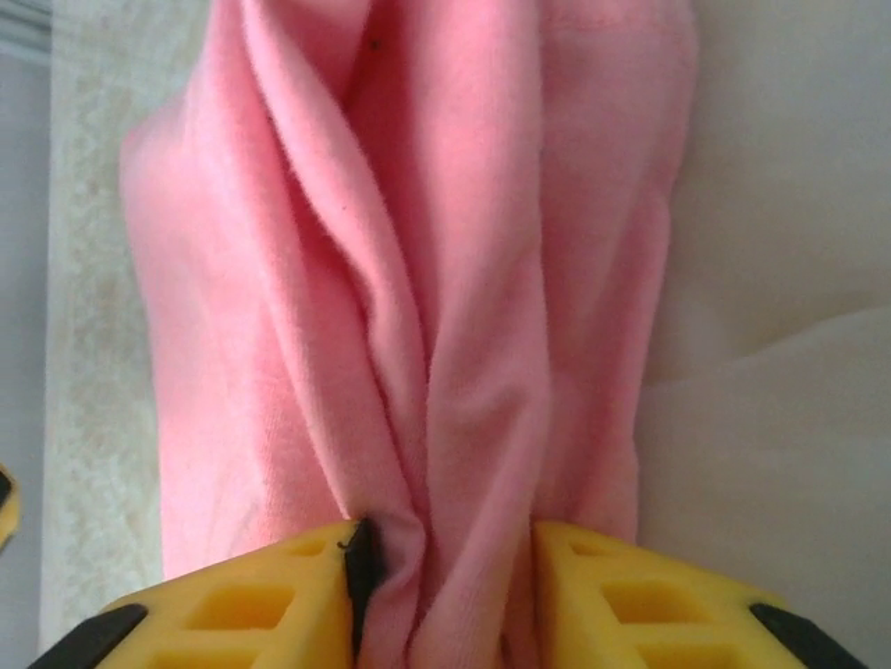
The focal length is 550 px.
how to center the jaws on the pink cloth near (397, 202)? left or right, up or down, how much
1.0 cm to the left / 5.1 cm up
Distance the end effector must still advance to draw level with the pink cloth near (397, 202)?
3.6 cm
